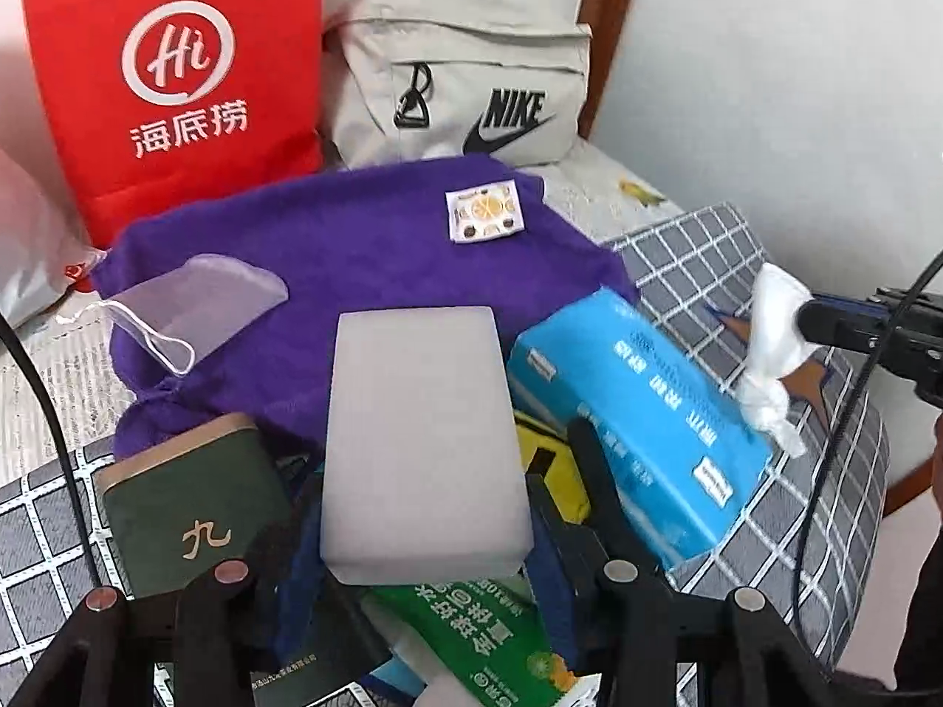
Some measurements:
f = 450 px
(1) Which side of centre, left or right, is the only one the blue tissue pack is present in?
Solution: Right
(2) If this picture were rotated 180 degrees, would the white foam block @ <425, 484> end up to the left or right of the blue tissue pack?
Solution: Right
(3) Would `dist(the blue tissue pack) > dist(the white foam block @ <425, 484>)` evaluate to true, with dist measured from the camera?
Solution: Yes
